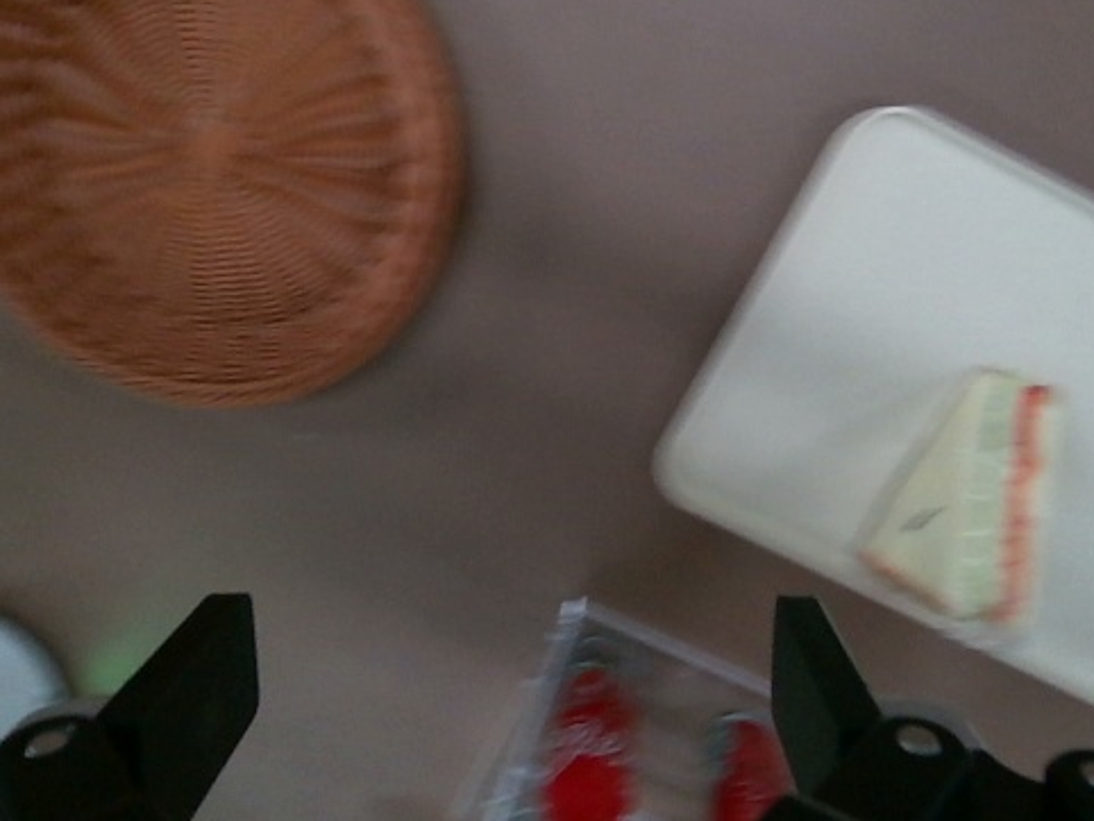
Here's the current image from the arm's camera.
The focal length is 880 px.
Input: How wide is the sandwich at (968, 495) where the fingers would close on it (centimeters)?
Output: ~8.7 centimeters
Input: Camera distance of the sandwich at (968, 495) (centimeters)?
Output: ~46.9 centimeters
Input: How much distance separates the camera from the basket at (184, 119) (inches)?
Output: ~19.6 inches
